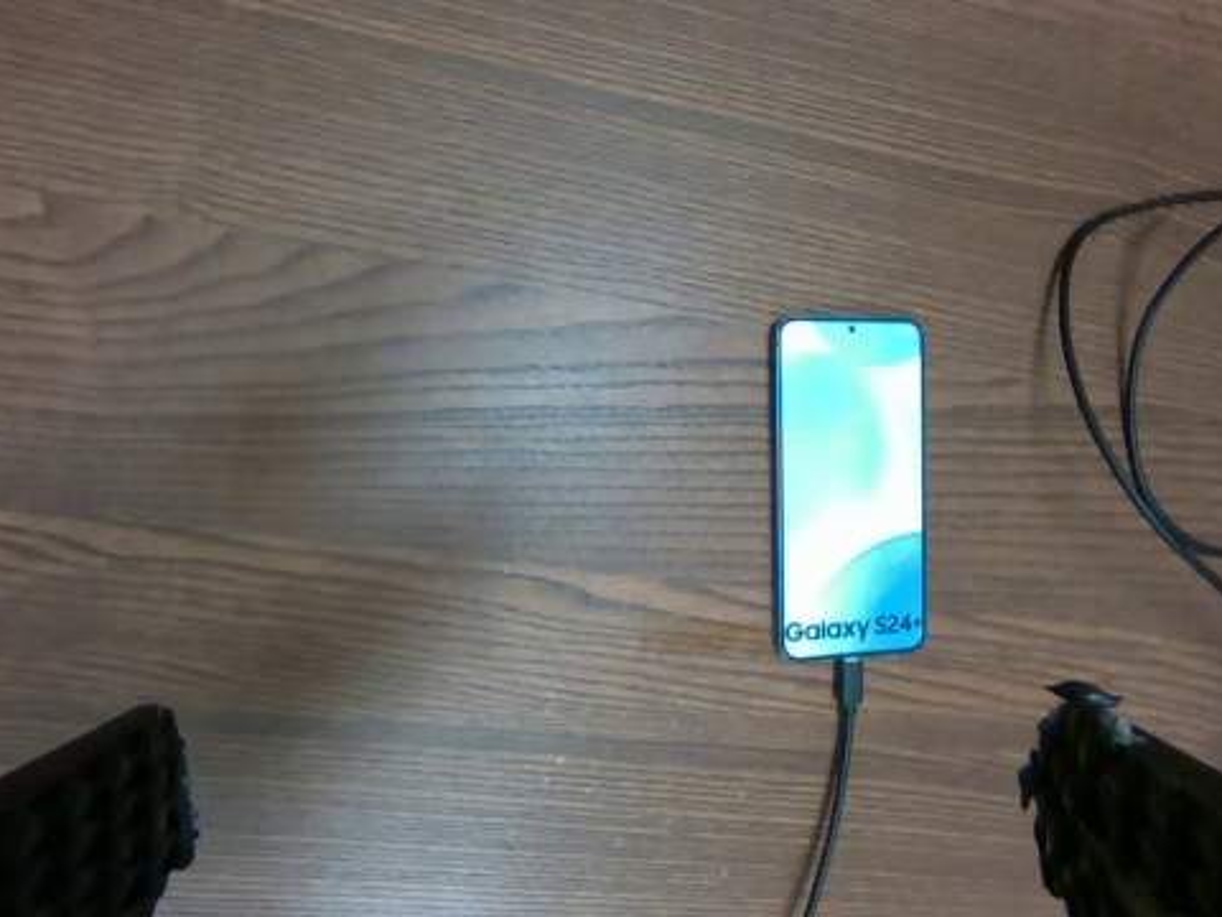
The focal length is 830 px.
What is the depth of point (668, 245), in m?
0.37
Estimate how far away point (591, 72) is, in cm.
36.3
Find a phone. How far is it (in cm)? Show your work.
Location: (849, 360)
Endpoints: (850, 319), (850, 655)
Size in pixels = 655 - 319 = 336 px
Real size ≈ 15.7 cm
Distance = focal length × real size / size in pixels = 830 × 15.7 / 336 = 38.8 cm
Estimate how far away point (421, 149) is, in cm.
34.7
